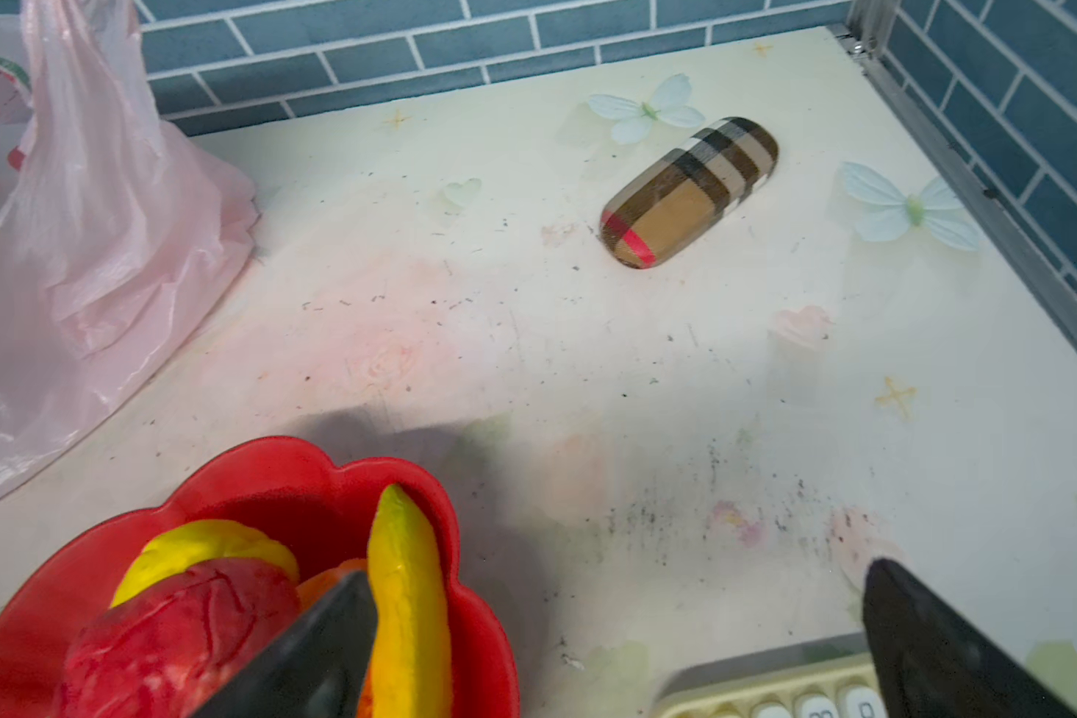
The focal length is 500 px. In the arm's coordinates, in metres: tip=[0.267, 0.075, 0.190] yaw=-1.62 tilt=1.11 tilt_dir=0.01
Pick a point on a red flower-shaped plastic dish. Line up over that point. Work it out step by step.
Red flower-shaped plastic dish: pixel (276, 486)
Where the gripper would land: (651, 656)
Offset right in the image ≈ -0.194 m
Offset up in the image ≈ 0.070 m
Image right, in the arm's axes = (cos(yaw), sin(yaw)) = (cos(-1.62), sin(-1.62)) = (-0.049, -0.999)
Image up, in the arm's axes = (-sin(yaw), cos(yaw)) = (0.999, -0.049)
Move = offset right * image right + offset up * image up = -0.194 * (-0.049, -0.999) + 0.070 * (0.999, -0.049) = (0.079, 0.190) m
Goal = tip + move = (0.267, 0.075) + (0.079, 0.190) = (0.346, 0.265) m
Distance to move = sqrt(0.079^2 + 0.190^2) = 0.206 m
Lined up already (within 0.02 m)? 0.206 >= 0.02, so no
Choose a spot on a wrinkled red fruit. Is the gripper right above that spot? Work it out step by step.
Wrinkled red fruit: pixel (168, 646)
Where the gripper would land: (651, 656)
Offset right in the image ≈ -0.146 m
Offset up in the image ≈ -0.002 m
Image right, in the arm's axes = (cos(yaw), sin(yaw)) = (cos(-1.62), sin(-1.62)) = (-0.049, -0.999)
Image up, in the arm's axes = (-sin(yaw), cos(yaw)) = (0.999, -0.049)
Move = offset right * image right + offset up * image up = -0.146 * (-0.049, -0.999) + (-0.002) * (0.999, -0.049) = (0.005, 0.146) m
Goal = tip + move = (0.267, 0.075) + (0.005, 0.146) = (0.272, 0.221) m
Distance to move = sqrt(0.005^2 + 0.146^2) = 0.146 m
Lined up (within 0.02 m)? 0.146 >= 0.02, so no
